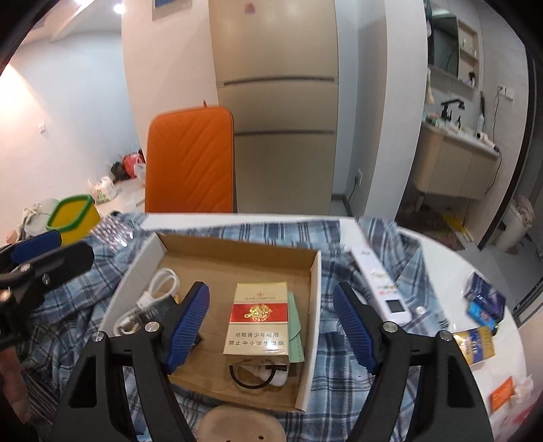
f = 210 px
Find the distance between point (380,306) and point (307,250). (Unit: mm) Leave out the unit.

111

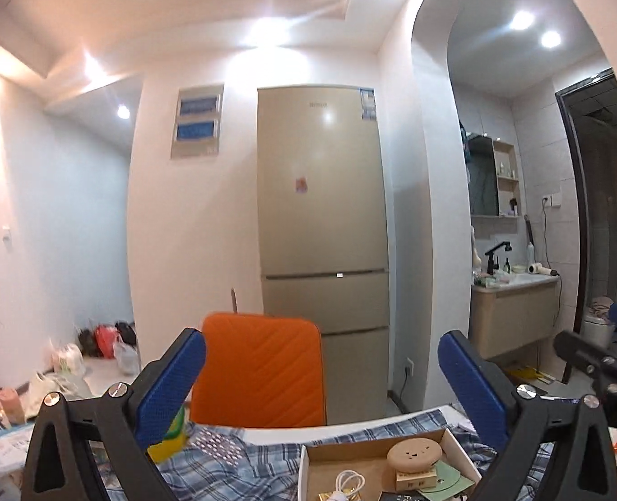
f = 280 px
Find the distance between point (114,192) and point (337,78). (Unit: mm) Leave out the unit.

2897

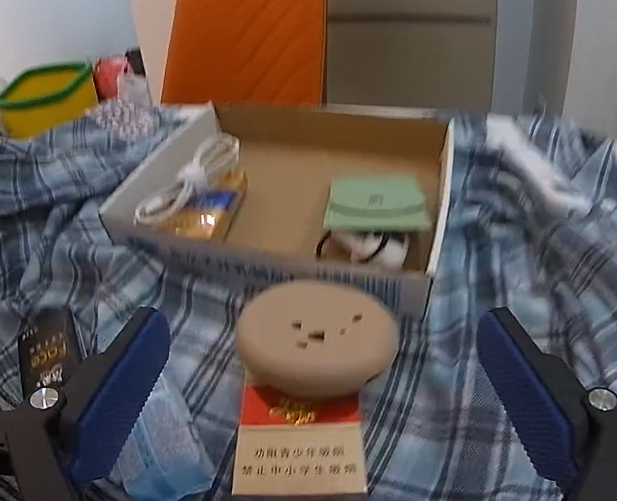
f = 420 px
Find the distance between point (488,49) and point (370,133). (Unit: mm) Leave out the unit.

784

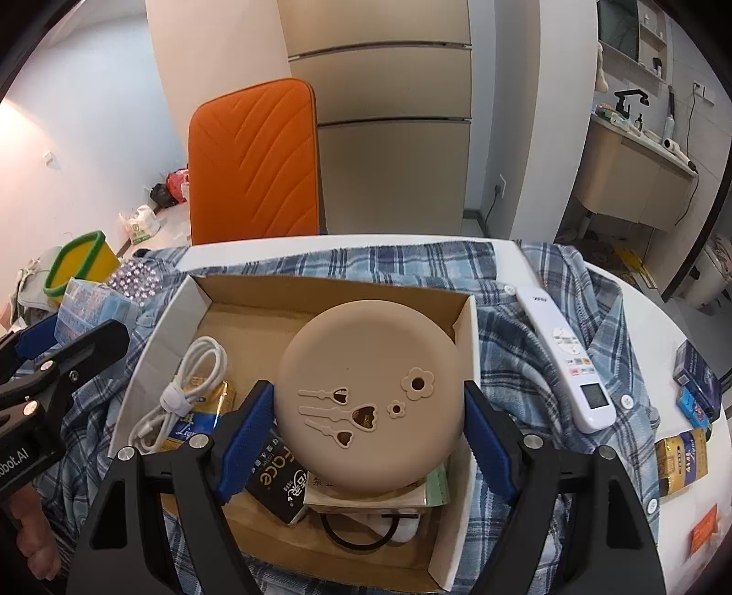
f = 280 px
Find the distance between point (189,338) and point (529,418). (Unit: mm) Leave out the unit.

282

